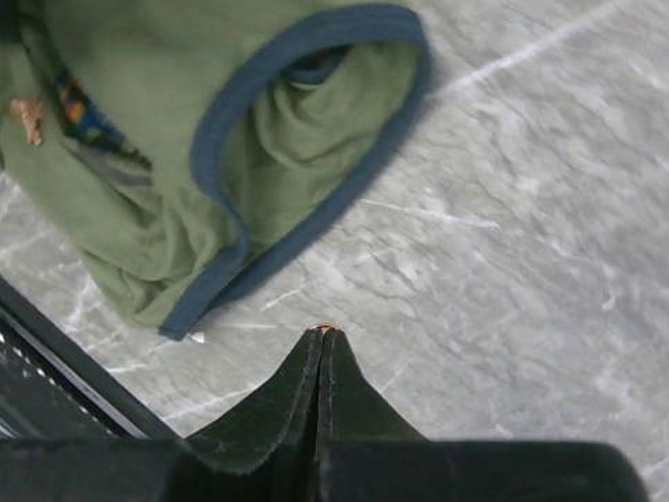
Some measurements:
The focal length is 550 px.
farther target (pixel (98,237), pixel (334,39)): Pixel (98,237)
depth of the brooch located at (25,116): 332 mm
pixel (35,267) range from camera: 382 mm
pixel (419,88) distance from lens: 303 mm
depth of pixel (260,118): 307 mm
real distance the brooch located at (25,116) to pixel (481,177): 275 mm
